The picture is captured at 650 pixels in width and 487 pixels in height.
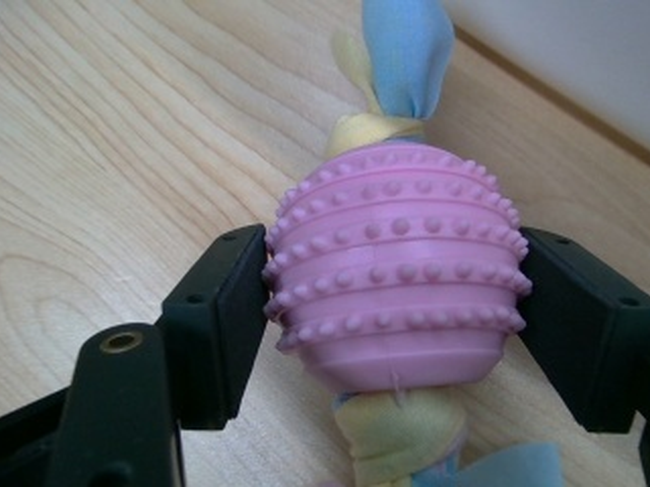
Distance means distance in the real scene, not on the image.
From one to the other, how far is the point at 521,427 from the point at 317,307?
0.08 meters

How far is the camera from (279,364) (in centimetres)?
13.0

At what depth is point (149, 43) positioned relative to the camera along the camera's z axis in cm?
17.0

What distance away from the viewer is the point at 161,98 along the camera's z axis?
162mm

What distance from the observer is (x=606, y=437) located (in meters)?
0.11

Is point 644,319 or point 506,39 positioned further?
point 506,39

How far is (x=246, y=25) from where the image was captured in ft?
0.55

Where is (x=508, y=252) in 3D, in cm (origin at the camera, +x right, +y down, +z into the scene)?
(3.5, 0.2, 8.3)

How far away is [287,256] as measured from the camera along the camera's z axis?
0.08 m

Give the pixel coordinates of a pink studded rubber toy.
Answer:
(397, 279)

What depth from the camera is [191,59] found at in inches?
6.50

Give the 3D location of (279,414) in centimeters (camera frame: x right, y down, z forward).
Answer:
(-1.3, 4.9, 12.6)

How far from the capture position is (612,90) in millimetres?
115

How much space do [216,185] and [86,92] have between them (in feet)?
0.22

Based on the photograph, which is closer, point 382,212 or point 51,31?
point 382,212

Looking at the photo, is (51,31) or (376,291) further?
(51,31)

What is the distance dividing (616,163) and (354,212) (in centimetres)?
10.3

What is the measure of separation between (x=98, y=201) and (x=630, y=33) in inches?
6.37
